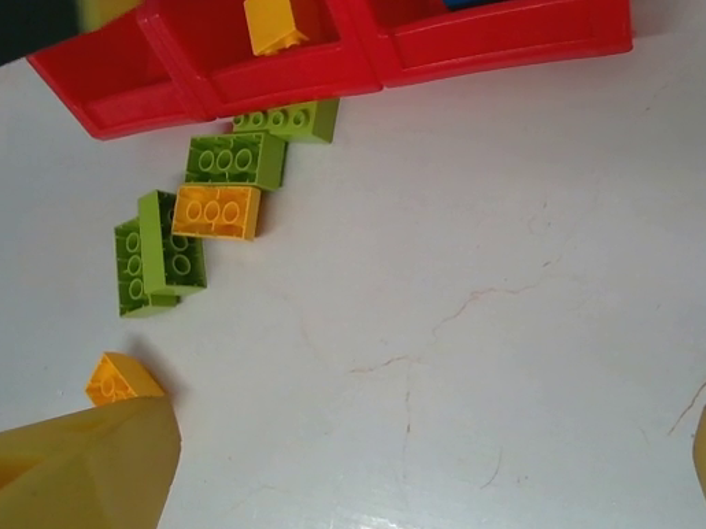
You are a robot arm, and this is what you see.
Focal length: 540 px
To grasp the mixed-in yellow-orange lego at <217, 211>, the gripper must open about 1.3 in.
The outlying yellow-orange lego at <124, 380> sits 13.3 in from the camera.
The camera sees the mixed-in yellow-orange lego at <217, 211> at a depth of 13.0 in.
